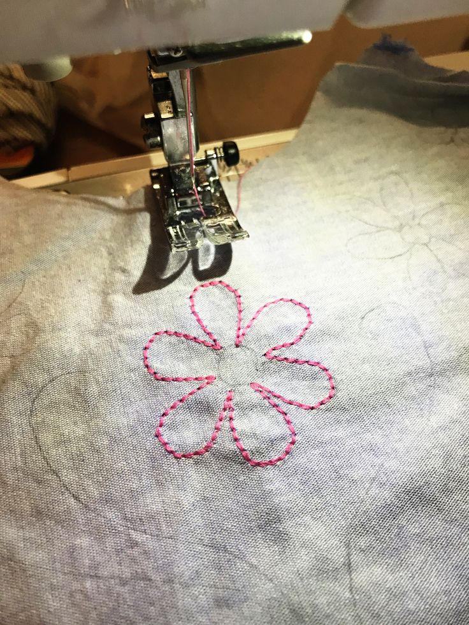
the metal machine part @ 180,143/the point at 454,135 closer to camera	The metal machine part @ 180,143.
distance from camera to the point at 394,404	19.6 cm.
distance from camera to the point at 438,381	19.9 cm.
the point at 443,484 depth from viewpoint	18.6 cm.
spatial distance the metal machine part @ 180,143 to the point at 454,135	10.0 cm.
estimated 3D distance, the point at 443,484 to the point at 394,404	2.4 cm.
